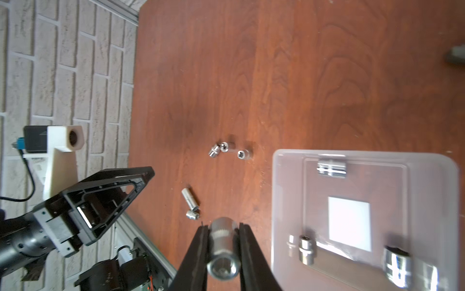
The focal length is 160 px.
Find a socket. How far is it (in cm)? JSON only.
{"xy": [223, 248], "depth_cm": 7.5}
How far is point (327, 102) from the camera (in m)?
0.193
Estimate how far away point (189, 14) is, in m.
0.381
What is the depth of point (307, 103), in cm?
20.8
